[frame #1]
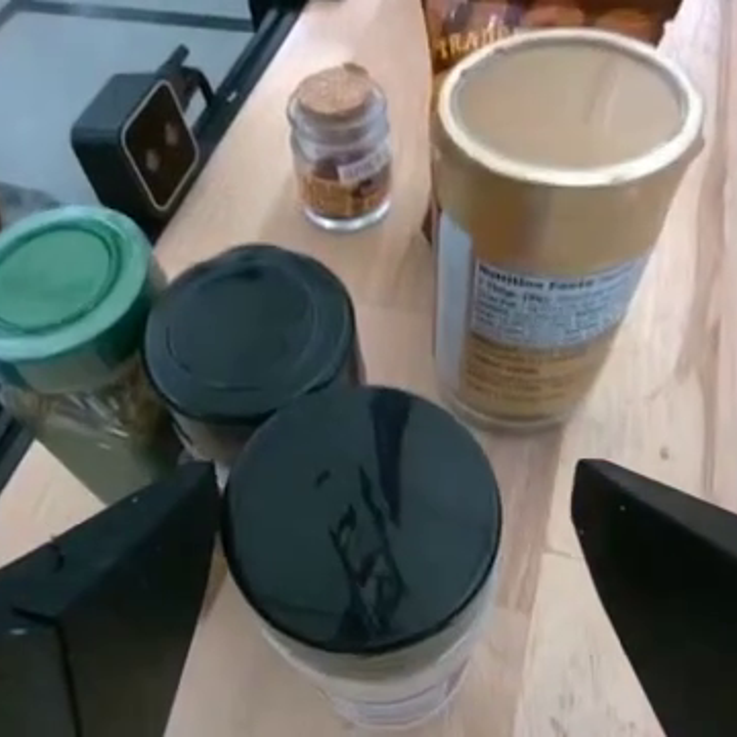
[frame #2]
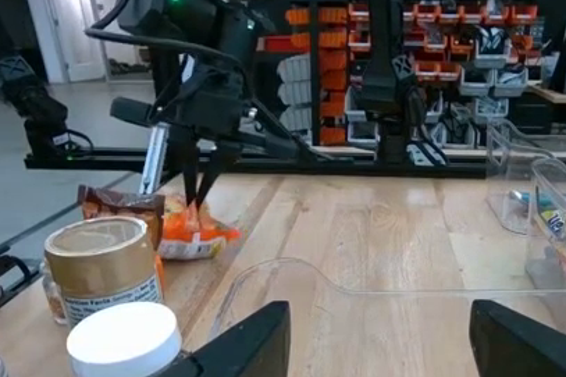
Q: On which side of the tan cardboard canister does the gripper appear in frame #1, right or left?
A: left
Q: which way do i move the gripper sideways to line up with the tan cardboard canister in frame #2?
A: left
